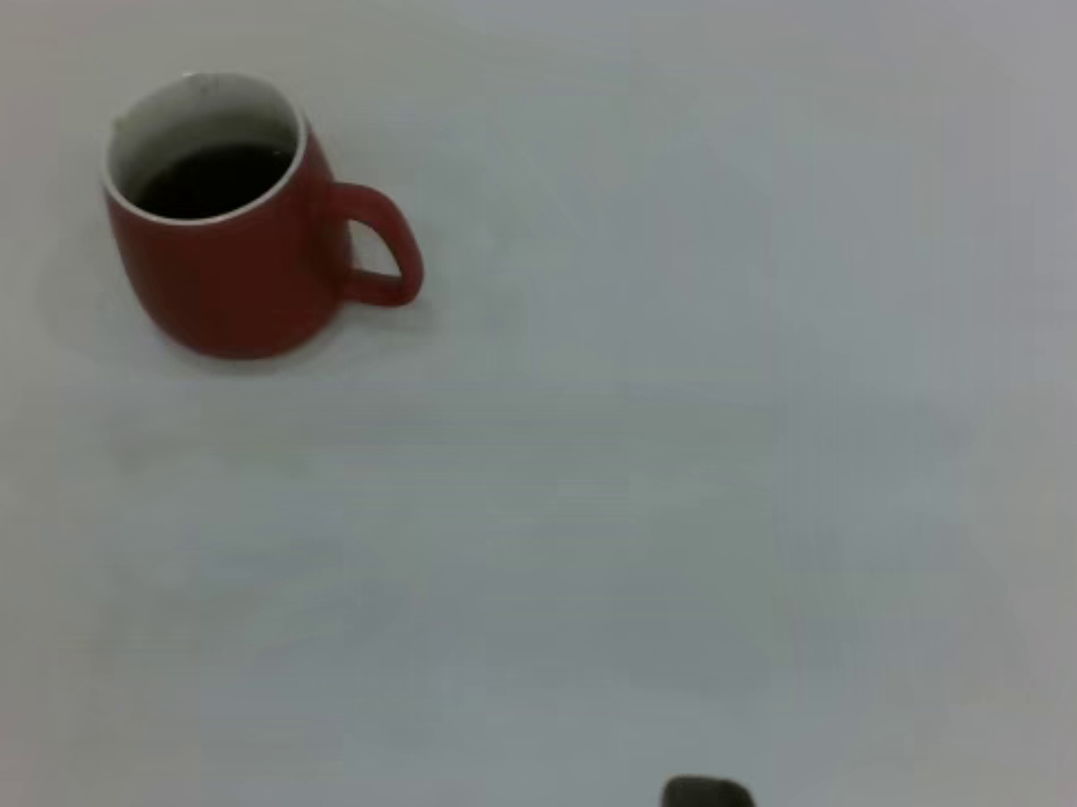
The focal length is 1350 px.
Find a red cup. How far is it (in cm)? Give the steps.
Location: (246, 282)
Opposite edges: (198, 74), (304, 341)
Apparent span = √((304 - 198)² + (341 - 74)²) = 287 px
Physical span ≈ 11.4 cm
Depth = focal length · physical span / apparent span = 1350 · 11.4 / 287 = 53.6 cm
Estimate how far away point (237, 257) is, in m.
0.522
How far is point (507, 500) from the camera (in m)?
0.540
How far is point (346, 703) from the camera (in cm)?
50.2
